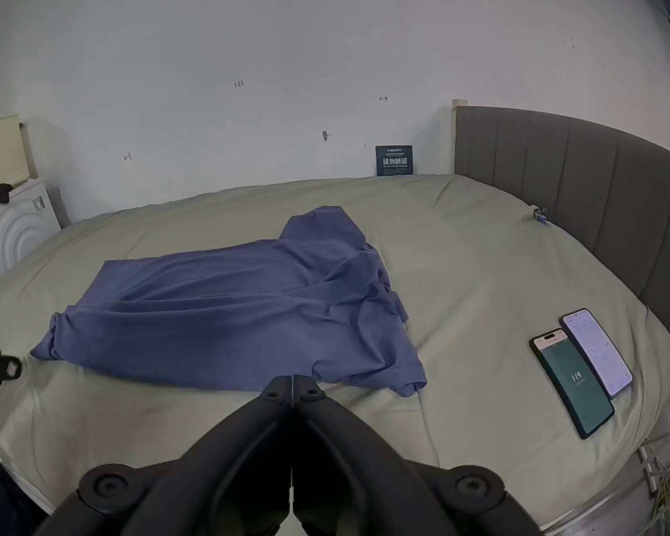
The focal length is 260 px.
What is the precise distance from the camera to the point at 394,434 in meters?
0.223

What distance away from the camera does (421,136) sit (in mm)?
1091

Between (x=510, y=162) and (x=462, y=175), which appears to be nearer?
(x=510, y=162)

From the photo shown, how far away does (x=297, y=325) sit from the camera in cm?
33.0

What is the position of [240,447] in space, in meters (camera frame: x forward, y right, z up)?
(0.059, -0.024, -0.050)

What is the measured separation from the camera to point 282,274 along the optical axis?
0.445 metres

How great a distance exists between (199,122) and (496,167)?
3.920 feet

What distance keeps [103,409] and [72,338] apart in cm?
14.6

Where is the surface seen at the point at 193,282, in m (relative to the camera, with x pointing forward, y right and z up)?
(0.419, -0.248, -0.027)

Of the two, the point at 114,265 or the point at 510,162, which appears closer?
the point at 114,265

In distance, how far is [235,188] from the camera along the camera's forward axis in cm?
103.1

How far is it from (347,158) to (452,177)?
0.460 metres

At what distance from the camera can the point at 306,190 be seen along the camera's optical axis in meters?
0.902

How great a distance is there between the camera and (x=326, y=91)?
0.954 m

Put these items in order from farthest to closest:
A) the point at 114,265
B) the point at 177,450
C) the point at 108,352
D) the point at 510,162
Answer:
1. the point at 510,162
2. the point at 114,265
3. the point at 108,352
4. the point at 177,450

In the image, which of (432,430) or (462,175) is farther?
(462,175)

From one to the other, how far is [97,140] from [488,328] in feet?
5.517

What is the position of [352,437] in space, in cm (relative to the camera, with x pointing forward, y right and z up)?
(6.7, 0.7, -4.9)

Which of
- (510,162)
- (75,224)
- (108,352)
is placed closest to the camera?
(108,352)

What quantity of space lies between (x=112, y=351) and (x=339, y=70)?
119.9 cm

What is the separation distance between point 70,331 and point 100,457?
8.72 inches

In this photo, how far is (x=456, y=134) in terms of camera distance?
99.1cm

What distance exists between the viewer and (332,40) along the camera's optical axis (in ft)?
2.736
